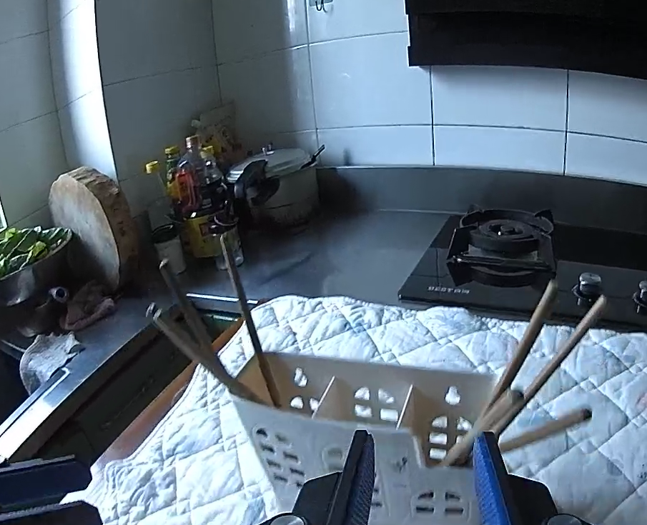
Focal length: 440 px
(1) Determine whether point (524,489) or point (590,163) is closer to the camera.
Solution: Point (524,489).
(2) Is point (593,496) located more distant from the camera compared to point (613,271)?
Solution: No.
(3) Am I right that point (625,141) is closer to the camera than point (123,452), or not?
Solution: No.
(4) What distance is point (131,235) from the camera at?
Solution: 886mm.
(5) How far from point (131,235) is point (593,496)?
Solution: 919mm.
